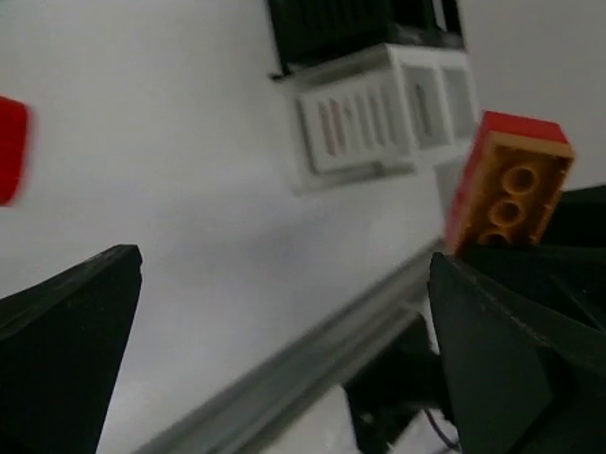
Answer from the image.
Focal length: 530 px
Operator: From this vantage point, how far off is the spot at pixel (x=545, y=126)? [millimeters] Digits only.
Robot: 213
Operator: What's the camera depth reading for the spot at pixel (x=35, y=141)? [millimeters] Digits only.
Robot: 316
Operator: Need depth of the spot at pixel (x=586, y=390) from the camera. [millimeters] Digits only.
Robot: 67
